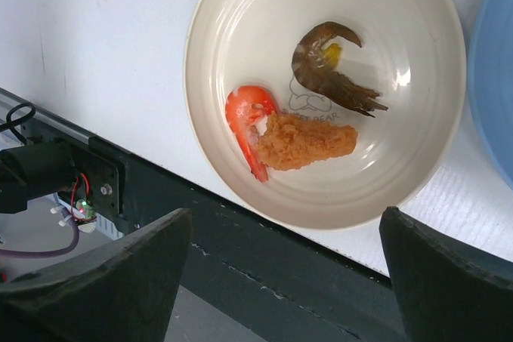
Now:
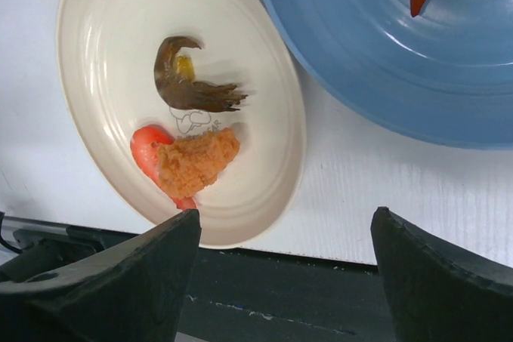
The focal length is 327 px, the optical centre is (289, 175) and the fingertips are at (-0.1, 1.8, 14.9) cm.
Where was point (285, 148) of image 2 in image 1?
[400, 169]
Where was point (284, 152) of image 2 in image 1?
[397, 171]
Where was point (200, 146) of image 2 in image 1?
[316, 130]
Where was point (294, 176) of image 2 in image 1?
[398, 195]
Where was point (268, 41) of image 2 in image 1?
[441, 78]
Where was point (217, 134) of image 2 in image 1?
[343, 129]
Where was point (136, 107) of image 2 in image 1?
[252, 64]
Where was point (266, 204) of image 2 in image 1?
[346, 204]
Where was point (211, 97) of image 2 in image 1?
[352, 95]
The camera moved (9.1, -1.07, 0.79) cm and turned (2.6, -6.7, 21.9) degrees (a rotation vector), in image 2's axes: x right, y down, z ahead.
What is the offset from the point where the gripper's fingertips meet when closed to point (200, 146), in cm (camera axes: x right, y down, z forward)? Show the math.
In image 1: (316, 130)
Lens distortion: small
Corrected for the turn = (316, 130) rotated by (-2.6, 6.7, -21.9) degrees = (338, 130)
Shift in x = 338 − 200 = 138 px
Pixels from centre = 338 − 289 = 49 px
Depth = (focal length × move right − pixels from centre × move ahead) / shift = (327 × 9.1 − 49 × 0.79) / 138 = (2975.7 − 38.71) / 138 = 2936.99 / 138 = 21.3 cm
Right of the camera = (x − centre x) × depth / focal length = (200 − 289) × 21.3 / 327 = -5.8 cm
Down from the camera = (y − centre y) × depth / focal length = (146 − 175) × 21.3 / 327 = -1.9 cm
Offset = (right, down, depth) − fingertips = (-5.8, -1.9, 21.3) − (-0.1, 1.8, 14.9) = (-5.7, -3.7, 6.4) cm
Between the fingers? no
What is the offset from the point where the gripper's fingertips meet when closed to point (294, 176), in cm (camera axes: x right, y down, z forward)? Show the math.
In image 1: (398, 195)
Lens distortion: small
Corrected for the turn = (398, 195) rotated by (-2.6, 6.7, -21.9) degrees = (444, 159)
Shift in x = 444 − 294 = 150 px
Pixels from centre = 444 − 289 = 155 px
Depth = (focal length × move right − pixels from centre × move ahead) / shift = (327 × 9.1 − 155 × 0.79) / 150 = (2975.7 − 122.45) / 150 = 2853.25 / 150 = 19.0 cm
Right of the camera = (x − centre x) × depth / focal length = (294 − 289) × 19.0 / 327 = 0.3 cm
Down from the camera = (y − centre y) × depth / focal length = (176 − 175) × 19.0 / 327 = 0.1 cm
Offset = (right, down, depth) − fingertips = (0.3, 0.1, 19.0) − (-0.1, 1.8, 14.9) = (0.4, -1.7, 4.1) cm
Between the fingers? no
